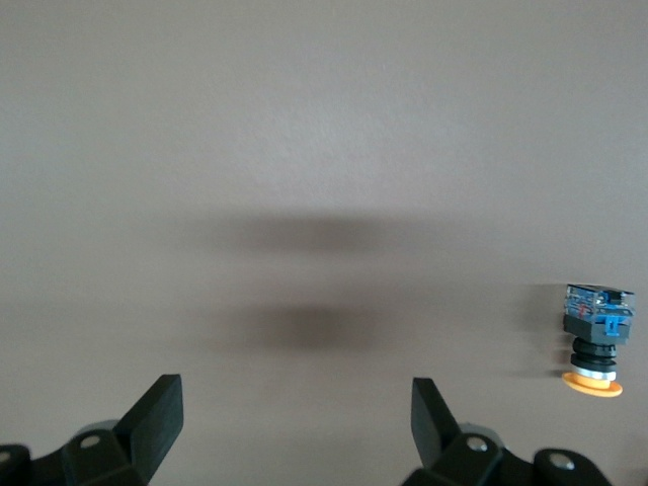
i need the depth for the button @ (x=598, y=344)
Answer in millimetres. 289 mm
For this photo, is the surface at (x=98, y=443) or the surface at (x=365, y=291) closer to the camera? the surface at (x=98, y=443)
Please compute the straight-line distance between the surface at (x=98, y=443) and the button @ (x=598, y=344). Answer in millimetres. 322 mm
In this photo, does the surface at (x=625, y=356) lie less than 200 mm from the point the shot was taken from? no
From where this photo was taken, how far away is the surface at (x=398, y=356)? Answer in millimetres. 324 mm
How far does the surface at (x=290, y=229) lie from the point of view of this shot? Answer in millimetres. 310 mm
